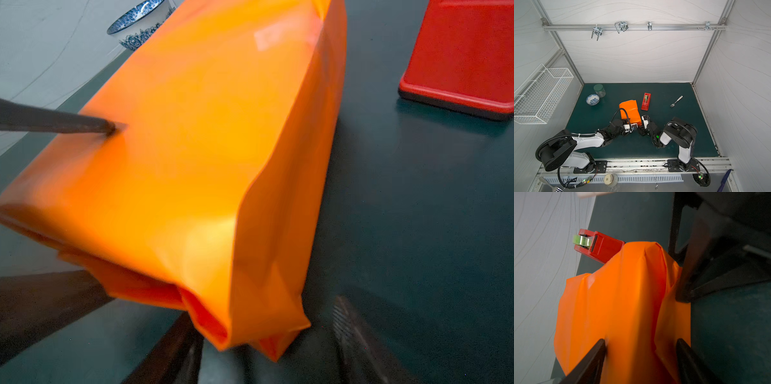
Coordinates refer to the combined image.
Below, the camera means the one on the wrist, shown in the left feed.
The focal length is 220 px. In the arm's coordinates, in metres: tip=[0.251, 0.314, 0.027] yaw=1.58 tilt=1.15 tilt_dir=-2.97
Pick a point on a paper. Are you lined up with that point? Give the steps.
Paper: at (200, 149)
Spot straight below the gripper: (275, 314)
Error right in the image: about 0.000 m
Error up in the image: about 0.032 m
Image right, in the arm's axes = (cos(yaw), sin(yaw)) = (cos(1.58), sin(1.58)) = (-0.009, 1.000)
Image up, in the arm's axes = (-sin(yaw), cos(yaw)) = (-1.000, -0.009)
Move = error right * image right + error up * image up = 0.000 * (-0.009, 1.000) + 0.032 * (-1.000, -0.009) = (-0.032, 0.000) m
Goal = tip + move = (0.251, 0.314) + (-0.032, 0.000) = (0.219, 0.314) m
Length of the move = sqrt((-0.032)^2 + 0.000^2) = 0.032 m
Lined up (within 0.02 m)? 0.032 >= 0.02, so no
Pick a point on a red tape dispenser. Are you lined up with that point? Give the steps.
Red tape dispenser: at (483, 56)
Spot straight below the gripper: (275, 314)
Error right in the image: about 0.125 m
Error up in the image: about 0.098 m
Image right, in the arm's axes = (cos(yaw), sin(yaw)) = (cos(1.58), sin(1.58)) = (-0.009, 1.000)
Image up, in the arm's axes = (-sin(yaw), cos(yaw)) = (-1.000, -0.009)
Move = error right * image right + error up * image up = 0.125 * (-0.009, 1.000) + 0.098 * (-1.000, -0.009) = (-0.099, 0.124) m
Goal = tip + move = (0.251, 0.314) + (-0.099, 0.124) = (0.152, 0.438) m
Length of the move = sqrt((-0.099)^2 + 0.124^2) = 0.159 m
Lined up (within 0.02 m)? 0.159 >= 0.02, so no
